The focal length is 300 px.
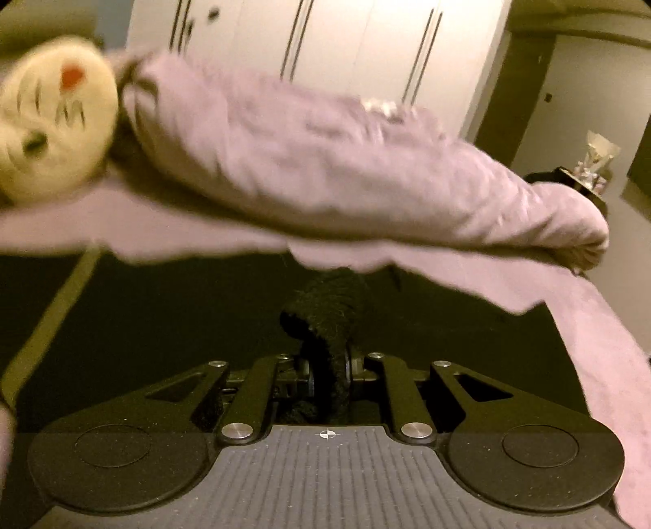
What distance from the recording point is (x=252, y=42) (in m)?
1.47

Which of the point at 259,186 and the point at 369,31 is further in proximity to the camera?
the point at 369,31

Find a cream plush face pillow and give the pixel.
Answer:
[53,118]

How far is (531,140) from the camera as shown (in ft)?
7.57

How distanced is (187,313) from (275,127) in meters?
0.35

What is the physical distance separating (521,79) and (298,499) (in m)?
3.87

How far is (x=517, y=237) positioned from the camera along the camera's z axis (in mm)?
528

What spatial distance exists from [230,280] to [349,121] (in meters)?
0.65

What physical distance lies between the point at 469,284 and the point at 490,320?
9.2 cm

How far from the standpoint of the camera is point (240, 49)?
1.50m

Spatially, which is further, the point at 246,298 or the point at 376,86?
the point at 376,86

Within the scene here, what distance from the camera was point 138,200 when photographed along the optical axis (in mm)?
415

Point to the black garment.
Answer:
(330, 318)

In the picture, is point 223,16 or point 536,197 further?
point 223,16

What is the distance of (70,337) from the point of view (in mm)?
186

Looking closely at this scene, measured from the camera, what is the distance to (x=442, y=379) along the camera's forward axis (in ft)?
0.27

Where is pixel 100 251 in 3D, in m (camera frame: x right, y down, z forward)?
(-0.249, -0.020, 0.269)

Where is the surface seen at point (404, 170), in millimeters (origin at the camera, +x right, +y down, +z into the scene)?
(121, -153, 444)

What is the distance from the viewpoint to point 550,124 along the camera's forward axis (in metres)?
2.03
